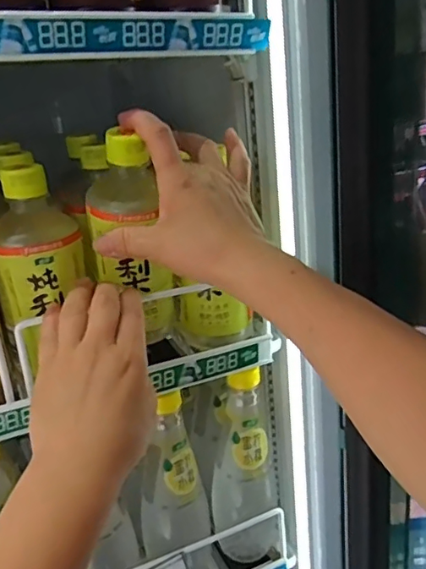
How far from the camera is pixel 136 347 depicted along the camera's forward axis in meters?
0.362

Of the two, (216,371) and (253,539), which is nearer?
(216,371)

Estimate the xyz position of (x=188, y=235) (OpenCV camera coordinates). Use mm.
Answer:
(-16, -33, 361)

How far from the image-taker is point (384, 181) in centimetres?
36.1

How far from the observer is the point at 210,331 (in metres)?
0.478

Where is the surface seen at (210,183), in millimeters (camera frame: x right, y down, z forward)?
(-2, -69, 371)

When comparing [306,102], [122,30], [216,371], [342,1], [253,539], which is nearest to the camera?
[342,1]

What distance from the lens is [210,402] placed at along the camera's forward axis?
0.577 metres

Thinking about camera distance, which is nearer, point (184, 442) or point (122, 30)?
point (122, 30)

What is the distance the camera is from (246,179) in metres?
0.414

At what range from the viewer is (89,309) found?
14.67 inches

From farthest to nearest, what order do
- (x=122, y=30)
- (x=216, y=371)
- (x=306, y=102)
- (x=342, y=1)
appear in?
(x=216, y=371) → (x=306, y=102) → (x=122, y=30) → (x=342, y=1)

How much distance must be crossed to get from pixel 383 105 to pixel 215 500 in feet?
1.379

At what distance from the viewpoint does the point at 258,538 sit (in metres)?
0.559

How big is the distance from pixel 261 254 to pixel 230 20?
0.597 ft

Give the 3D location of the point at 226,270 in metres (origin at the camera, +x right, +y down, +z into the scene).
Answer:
(0.009, -0.009, 0.348)

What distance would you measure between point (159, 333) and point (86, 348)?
0.116 meters

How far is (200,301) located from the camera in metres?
0.463

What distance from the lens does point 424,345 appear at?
29.4 cm

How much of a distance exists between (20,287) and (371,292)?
25.3cm

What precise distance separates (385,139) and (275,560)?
438 millimetres

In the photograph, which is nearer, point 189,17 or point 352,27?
point 352,27

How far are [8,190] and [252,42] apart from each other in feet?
0.693
